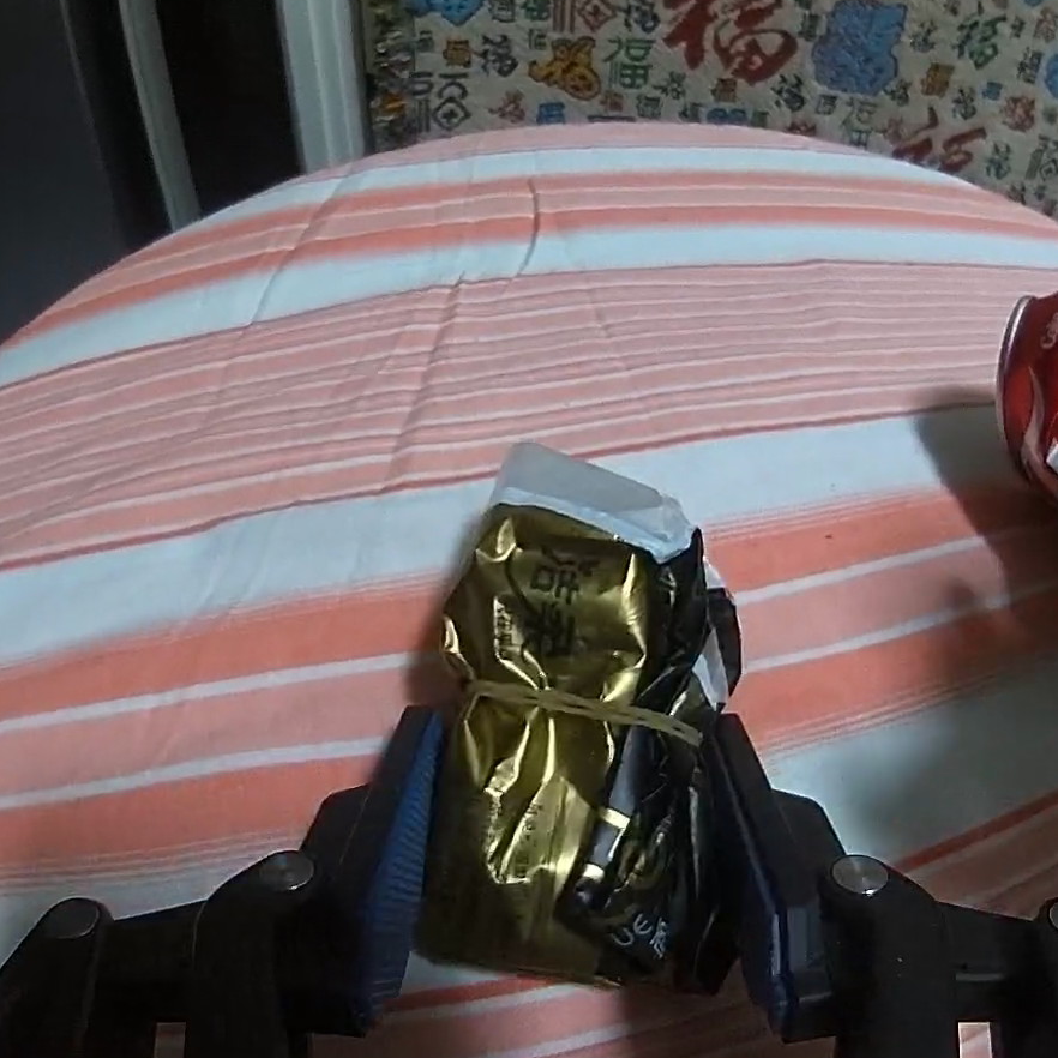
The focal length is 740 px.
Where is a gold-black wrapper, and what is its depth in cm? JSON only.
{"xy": [571, 864], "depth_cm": 9.2}
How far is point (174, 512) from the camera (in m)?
0.15
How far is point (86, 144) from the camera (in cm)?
41.4
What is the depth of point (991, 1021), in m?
0.06
